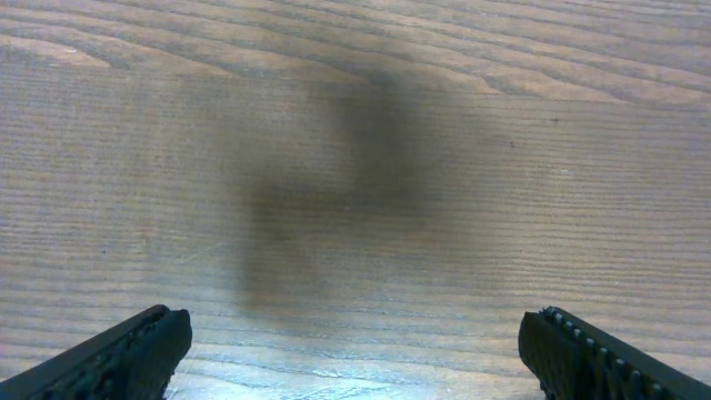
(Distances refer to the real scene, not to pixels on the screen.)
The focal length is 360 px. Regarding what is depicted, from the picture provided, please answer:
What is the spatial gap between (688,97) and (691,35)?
5.4 centimetres

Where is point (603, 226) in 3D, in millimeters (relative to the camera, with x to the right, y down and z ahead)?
(157, 16, 229)

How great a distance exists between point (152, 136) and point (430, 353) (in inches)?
8.01

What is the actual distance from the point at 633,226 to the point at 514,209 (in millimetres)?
81

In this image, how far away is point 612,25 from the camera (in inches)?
10.47

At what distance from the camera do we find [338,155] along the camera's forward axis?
221 millimetres

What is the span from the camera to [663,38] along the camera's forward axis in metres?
0.268

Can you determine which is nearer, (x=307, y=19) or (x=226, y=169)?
(x=226, y=169)

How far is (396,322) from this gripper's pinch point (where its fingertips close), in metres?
0.115

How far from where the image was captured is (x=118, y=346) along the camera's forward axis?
69mm

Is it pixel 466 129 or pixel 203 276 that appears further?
pixel 466 129

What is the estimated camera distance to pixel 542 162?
0.234 m

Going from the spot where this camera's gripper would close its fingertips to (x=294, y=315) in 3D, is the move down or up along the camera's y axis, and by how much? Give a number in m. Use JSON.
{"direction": "down", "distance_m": 0.029}

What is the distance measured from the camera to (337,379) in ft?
0.633

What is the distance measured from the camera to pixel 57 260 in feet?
0.626

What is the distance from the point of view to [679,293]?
0.224m

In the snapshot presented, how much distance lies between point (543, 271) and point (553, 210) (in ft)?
0.130

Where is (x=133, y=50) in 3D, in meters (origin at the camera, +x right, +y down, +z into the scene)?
(-0.139, -0.093, 0.222)

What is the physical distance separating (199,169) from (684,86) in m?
0.341

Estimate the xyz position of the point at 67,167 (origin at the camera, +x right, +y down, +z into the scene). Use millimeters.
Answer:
(-165, -19, 202)

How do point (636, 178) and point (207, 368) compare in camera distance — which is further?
point (636, 178)

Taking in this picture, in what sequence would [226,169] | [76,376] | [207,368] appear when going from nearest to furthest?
[76,376] → [207,368] → [226,169]

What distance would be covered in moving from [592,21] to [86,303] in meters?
0.376

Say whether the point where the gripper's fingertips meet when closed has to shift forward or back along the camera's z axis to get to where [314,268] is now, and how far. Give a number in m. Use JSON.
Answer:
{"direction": "forward", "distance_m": 0.109}

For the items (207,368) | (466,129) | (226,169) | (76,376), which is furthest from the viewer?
(466,129)

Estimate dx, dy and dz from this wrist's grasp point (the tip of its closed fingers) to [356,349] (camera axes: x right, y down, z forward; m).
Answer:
(0.000, 0.048, 0.102)

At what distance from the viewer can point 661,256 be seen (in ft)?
0.751
